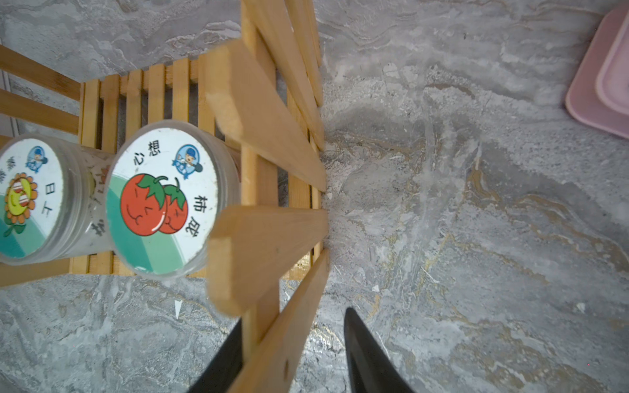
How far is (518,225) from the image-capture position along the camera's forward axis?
0.574ft

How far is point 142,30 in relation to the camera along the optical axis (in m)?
0.281

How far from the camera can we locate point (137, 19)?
0.284m

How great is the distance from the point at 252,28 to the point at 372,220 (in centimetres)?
16.8

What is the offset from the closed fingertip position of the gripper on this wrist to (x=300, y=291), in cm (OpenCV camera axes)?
(-0.1, -0.7, 0.9)

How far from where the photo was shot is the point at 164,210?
12.0cm

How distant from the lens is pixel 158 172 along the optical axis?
0.123 metres

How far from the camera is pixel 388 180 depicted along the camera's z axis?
19.9 cm

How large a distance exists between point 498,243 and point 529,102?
11.1 cm

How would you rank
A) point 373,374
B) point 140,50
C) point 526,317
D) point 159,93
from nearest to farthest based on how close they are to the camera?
point 373,374, point 526,317, point 159,93, point 140,50

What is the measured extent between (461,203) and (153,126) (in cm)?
23.1

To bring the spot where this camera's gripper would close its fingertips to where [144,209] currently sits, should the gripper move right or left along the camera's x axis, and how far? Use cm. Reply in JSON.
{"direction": "left", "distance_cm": 8.9}

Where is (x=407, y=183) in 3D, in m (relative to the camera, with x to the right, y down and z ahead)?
(0.094, -0.009, 0.196)

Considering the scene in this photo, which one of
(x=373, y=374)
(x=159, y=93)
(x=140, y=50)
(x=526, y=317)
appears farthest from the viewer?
(x=140, y=50)

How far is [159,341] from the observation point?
0.790 ft

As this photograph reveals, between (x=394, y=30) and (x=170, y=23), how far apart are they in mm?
263

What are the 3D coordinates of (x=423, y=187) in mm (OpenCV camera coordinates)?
(106, -5, 192)

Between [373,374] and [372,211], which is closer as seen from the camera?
[373,374]

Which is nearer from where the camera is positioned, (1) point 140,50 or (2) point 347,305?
(2) point 347,305

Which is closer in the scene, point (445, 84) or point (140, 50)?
point (445, 84)

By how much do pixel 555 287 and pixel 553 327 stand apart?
2.8cm

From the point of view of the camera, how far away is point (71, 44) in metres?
0.309

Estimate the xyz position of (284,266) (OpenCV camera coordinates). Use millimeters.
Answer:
(-6, 24, 76)

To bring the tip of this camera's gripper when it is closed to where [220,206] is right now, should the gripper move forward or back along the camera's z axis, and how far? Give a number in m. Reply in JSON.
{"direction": "forward", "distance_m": 0.019}

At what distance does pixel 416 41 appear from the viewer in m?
0.203

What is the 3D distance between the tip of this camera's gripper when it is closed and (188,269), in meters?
0.066

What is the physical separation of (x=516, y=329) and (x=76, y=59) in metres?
0.569
